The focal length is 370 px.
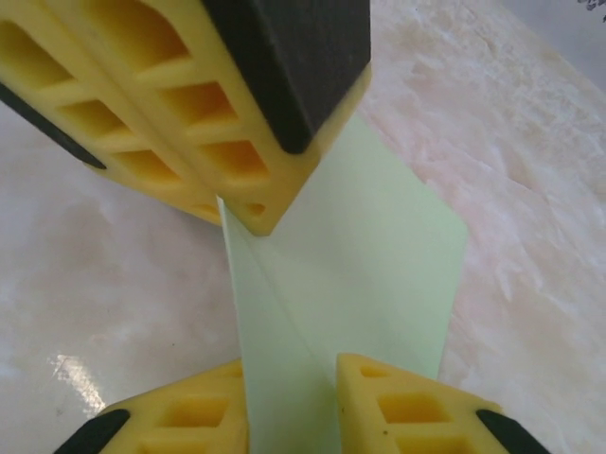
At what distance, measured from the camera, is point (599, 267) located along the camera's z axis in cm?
22.7

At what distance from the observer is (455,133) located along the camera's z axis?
23.4 centimetres

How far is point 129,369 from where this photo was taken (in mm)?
103

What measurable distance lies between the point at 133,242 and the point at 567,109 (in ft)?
1.244

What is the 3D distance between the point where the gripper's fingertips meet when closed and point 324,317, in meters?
0.039

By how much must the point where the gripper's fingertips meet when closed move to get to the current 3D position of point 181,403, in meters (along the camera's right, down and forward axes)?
(-0.024, -0.003, -0.024)

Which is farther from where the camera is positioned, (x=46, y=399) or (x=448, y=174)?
(x=448, y=174)

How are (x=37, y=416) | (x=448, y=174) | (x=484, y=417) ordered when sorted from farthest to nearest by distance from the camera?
(x=448, y=174), (x=37, y=416), (x=484, y=417)

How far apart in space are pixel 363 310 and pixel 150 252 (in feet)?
0.258

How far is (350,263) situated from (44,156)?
0.379 feet

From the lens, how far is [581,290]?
0.679 feet

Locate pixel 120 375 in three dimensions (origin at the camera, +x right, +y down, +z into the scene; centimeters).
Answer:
(-5.0, 4.0, 10.2)

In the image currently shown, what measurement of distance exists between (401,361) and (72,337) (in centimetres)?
10.7

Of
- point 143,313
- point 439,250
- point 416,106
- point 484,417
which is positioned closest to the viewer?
point 484,417

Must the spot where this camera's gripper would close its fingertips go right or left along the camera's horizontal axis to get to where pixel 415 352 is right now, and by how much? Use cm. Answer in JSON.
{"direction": "right", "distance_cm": 4.2}

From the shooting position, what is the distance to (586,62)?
0.398m

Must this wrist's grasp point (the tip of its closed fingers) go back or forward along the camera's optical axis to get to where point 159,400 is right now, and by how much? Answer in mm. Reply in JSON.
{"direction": "back", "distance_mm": 26}

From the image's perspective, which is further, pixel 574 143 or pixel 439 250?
pixel 574 143

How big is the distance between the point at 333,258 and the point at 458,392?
0.270 feet

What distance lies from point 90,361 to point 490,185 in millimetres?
217

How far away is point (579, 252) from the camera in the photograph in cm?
22.6

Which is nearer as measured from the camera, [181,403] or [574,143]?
[181,403]

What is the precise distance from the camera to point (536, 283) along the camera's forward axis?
0.194 metres

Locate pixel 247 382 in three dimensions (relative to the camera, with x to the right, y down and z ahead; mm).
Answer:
(-11, 30, 73)

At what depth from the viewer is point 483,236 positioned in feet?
0.640

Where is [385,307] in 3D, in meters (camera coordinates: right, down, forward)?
(0.032, 0.030, 0.145)

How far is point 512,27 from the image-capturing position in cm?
38.2
